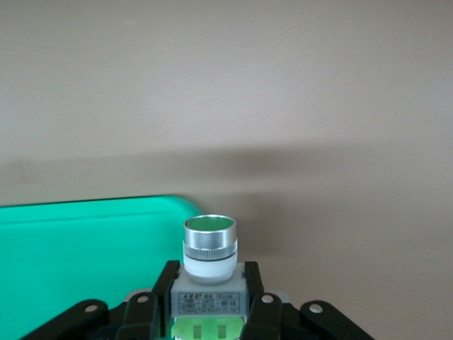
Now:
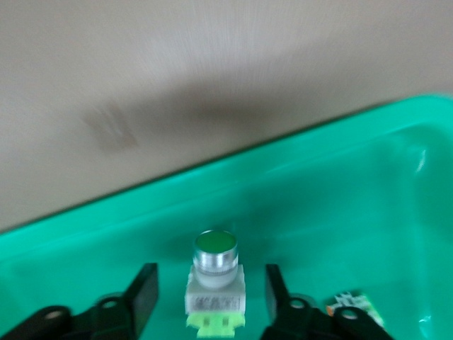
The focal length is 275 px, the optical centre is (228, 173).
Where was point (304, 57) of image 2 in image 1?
[117, 155]
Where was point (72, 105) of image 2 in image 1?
out of view
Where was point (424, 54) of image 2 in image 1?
[182, 170]
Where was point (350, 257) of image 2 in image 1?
[136, 280]
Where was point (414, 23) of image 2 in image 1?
[176, 153]
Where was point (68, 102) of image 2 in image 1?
out of view
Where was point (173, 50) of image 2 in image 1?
[50, 133]
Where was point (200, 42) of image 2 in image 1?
[64, 133]
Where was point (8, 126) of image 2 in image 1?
out of view
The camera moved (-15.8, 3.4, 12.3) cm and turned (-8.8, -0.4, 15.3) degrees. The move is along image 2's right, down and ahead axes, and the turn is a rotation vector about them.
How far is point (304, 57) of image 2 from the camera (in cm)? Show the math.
Same point in image 1: (117, 155)
Lens distortion: small
With the camera's turn undone = (117, 155) rotated by (8.8, 0.4, -15.3) degrees = (111, 143)
Shift in x = 111 − 304 = -193 px
Pixels from centre = 111 − 228 = -117 px
Depth = (focal length × move right − pixels from centre × move ahead) ÷ shift = (275 × (-15.8) − (-117) × 12.3) ÷ (-193) = (-4345 − (-1439.1)) ÷ (-193) = -2905.9 ÷ (-193) = 15.1 cm
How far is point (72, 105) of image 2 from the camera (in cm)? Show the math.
Same point in image 1: out of view, so can't triangulate
Depth ≈ 15.5 cm
